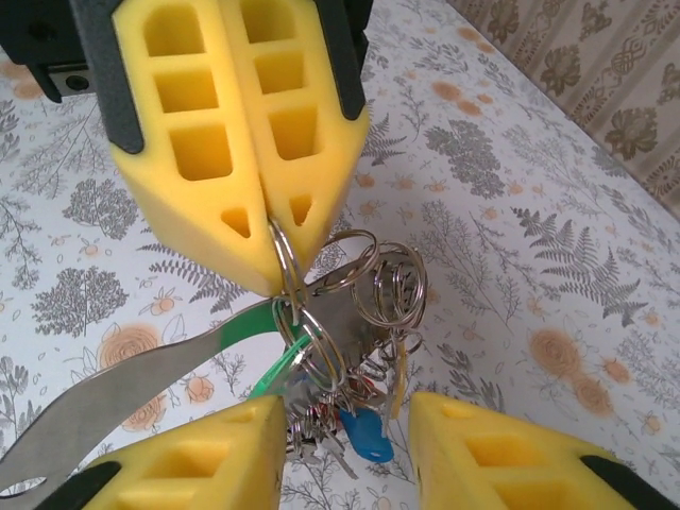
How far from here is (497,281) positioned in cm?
38.8

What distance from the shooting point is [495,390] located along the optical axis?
326 millimetres

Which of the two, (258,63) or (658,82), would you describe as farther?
(658,82)

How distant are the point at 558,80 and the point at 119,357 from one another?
666 mm

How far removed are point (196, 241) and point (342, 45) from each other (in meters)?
0.051

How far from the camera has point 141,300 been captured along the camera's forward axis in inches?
12.51

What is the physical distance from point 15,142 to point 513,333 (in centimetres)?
48.6

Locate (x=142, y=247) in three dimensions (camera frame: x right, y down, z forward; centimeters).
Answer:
(-16.7, -0.6, 34.4)

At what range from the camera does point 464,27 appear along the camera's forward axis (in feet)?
2.220

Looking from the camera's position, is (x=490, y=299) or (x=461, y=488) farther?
(x=490, y=299)

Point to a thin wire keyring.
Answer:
(281, 249)

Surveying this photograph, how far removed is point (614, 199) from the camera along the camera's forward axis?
0.489 m

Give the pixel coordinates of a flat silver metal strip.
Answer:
[106,409]

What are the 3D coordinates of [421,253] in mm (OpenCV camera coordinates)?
(73, -1, 391)

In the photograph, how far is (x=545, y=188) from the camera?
1.565ft

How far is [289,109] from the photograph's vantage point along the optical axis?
0.083 meters

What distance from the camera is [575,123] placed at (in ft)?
1.983

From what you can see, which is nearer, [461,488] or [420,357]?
[461,488]

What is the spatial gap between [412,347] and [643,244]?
320 mm
